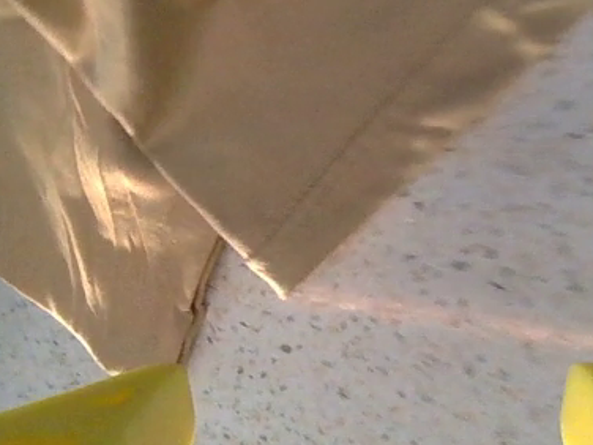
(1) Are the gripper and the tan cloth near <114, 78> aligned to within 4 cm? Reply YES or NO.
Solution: NO
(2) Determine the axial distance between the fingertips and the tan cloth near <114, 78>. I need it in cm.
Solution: Still 13 cm.
